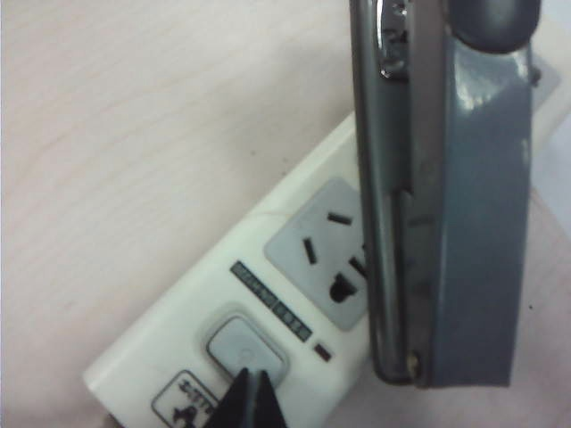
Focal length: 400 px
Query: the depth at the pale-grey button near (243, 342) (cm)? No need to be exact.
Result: 11 cm.
